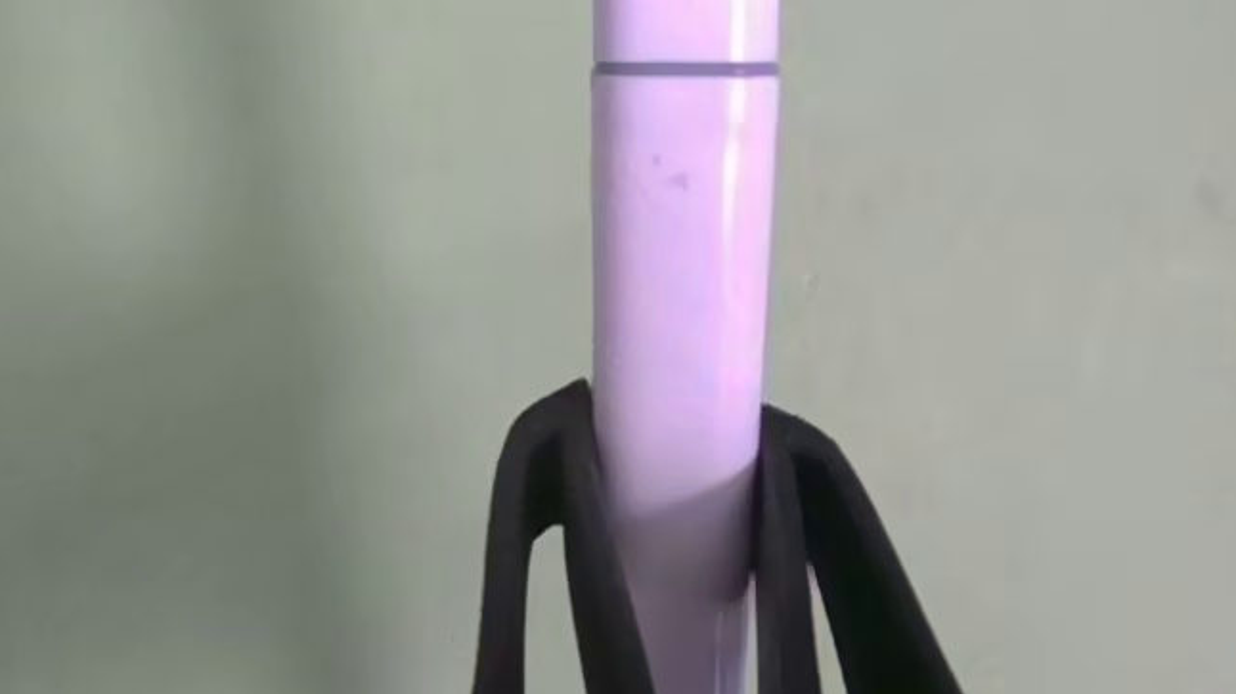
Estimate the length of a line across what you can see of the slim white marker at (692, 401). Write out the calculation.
Actual span ≈ 1.5 cm
Edges: (595, 401), (760, 401)
Span in pixels = 760 − 595 = 165 px
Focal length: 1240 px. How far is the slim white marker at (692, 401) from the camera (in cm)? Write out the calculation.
Depth = focal length × actual span ÷ span in pixels = 1240 × 1.5 ÷ 165 = 11.3 cm
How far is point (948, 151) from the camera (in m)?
0.21
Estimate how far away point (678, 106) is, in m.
0.10
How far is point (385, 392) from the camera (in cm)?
20.9
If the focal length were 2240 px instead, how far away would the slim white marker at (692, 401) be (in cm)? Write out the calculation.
Depth = focal length × actual span ÷ span in pixels = 2240 × 1.5 ÷ 165 = 20.4 cm
